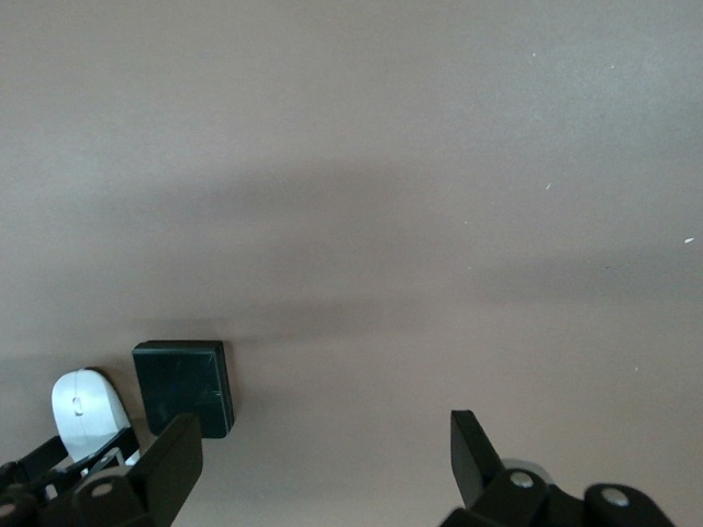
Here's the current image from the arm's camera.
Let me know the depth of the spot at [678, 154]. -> Roughly 10.4in
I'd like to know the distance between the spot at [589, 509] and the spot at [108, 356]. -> Roughly 14.8in
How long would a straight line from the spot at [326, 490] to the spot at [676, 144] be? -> Roughly 14.5in
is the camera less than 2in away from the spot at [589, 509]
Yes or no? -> No
